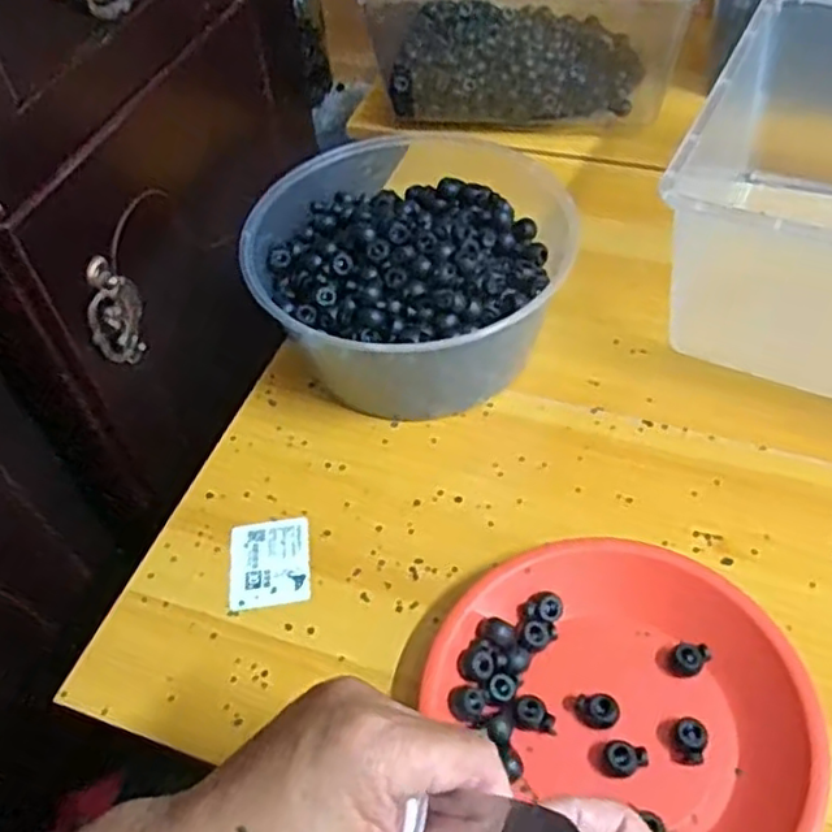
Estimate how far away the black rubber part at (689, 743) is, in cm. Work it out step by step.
Endpoints: (689, 716), (689, 765)
Real size ≈ 2.6 cm
Size in the image = 765 - 716 = 49 px
Focal length ≈ 810 px
Depth = focal length * real size / size in the image = 810 * 2.6 / 49 = 43.0 cm
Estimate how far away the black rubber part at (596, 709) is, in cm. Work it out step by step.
Endpoints: (573, 710), (620, 710)
Real size ≈ 2.5 cm
Size in the image = 620 - 573 = 47 px
Depth = focal length * real size / size in the image = 810 * 2.5 / 47 = 43.1 cm
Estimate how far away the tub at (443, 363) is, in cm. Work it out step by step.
Endpoints: (237, 259), (574, 259)
Real size ≈ 25.4 cm
Size in the image = 574 - 237 = 337 px
Depth = focal length * real size / size in the image = 810 * 25.4 / 337 = 61.1 cm
